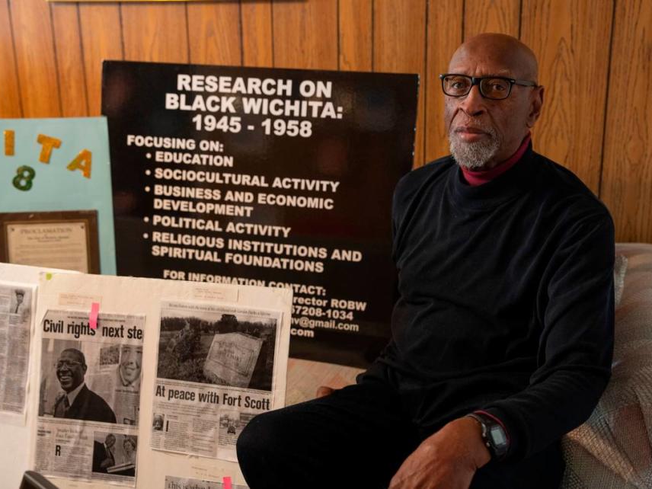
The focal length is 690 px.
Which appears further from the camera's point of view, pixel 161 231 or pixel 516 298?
pixel 161 231

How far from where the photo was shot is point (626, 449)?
3.52ft

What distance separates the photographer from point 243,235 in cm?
207

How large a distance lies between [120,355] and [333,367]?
76cm

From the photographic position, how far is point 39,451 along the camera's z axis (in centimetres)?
146

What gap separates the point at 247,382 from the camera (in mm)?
1381

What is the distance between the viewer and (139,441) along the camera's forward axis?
1422 millimetres

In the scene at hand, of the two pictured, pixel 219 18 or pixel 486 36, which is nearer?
pixel 486 36

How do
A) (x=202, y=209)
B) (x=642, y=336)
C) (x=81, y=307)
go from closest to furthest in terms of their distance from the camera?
(x=642, y=336) < (x=81, y=307) < (x=202, y=209)

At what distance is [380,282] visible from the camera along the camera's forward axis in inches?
77.2

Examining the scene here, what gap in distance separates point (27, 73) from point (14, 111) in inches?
5.8

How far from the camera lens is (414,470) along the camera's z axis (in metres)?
1.03

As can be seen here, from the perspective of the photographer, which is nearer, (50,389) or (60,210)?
(50,389)

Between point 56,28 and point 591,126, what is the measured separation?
1696 millimetres

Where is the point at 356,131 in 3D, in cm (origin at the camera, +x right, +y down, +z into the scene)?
(8, -31, 191)

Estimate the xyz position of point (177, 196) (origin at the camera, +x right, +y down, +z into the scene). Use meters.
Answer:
(-0.45, -0.14, 2.11)

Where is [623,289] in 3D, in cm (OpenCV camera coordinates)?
(65, 10, 151)

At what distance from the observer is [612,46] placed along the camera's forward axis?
1742 mm

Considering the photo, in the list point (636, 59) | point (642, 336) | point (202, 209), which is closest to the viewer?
point (642, 336)

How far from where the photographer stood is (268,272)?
6.76 feet

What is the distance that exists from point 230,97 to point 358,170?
1.42ft

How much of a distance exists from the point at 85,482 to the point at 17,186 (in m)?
1.12

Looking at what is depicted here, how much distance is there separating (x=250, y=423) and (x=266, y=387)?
86 mm
